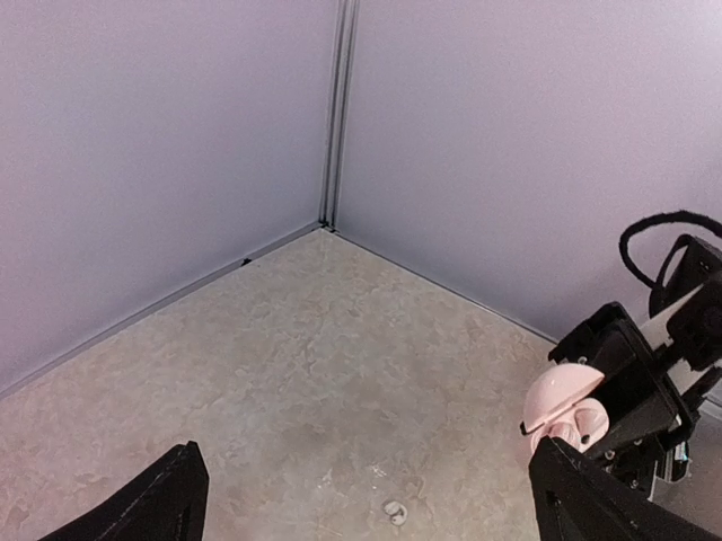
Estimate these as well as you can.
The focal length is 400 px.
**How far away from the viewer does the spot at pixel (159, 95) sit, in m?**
0.491 metres

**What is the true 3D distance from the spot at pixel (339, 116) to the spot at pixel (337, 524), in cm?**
75.5 centimetres

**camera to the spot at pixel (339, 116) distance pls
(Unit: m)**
0.819 metres

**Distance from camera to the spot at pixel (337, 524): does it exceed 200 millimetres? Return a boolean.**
true

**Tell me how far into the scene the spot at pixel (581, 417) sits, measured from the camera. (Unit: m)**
0.150 metres

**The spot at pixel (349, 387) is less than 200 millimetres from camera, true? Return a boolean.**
false

